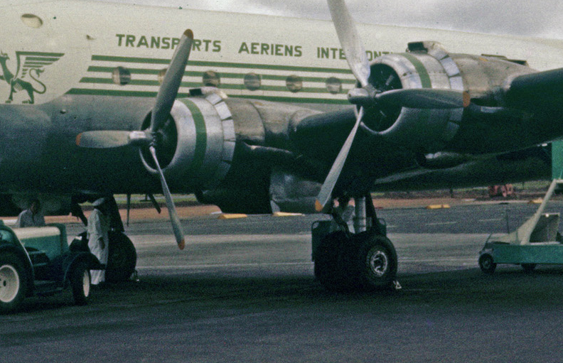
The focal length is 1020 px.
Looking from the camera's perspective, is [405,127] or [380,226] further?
[380,226]

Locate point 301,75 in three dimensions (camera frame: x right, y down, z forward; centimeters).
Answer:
(42, -219, 2099)

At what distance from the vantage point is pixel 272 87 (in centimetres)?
2052

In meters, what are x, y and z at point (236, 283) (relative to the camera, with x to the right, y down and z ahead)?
(-0.94, 2.12, 21.36)

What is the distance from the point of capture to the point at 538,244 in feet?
74.2

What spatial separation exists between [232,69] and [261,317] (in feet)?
21.4

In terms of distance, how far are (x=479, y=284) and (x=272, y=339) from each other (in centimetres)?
796

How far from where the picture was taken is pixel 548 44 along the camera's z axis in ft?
83.6

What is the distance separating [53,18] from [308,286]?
23.6 feet

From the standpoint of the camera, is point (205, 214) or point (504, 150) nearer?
point (504, 150)

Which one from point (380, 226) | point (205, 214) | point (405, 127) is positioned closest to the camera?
point (405, 127)

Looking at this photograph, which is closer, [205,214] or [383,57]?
[383,57]

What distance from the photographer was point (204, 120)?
57.9 feet

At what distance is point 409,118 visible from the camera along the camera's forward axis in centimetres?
1637

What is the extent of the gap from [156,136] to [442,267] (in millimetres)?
9647

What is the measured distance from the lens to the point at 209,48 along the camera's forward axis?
19.9 metres

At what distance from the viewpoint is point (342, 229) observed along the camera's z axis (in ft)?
63.7

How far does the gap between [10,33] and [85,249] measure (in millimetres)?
4313

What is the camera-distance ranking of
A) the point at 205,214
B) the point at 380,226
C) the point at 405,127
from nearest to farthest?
1. the point at 405,127
2. the point at 380,226
3. the point at 205,214

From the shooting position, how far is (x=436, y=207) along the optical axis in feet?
236

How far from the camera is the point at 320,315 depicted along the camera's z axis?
15439mm

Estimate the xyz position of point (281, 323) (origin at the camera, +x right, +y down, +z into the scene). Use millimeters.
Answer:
(4, 2005, 14537)

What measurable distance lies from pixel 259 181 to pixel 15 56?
488 centimetres
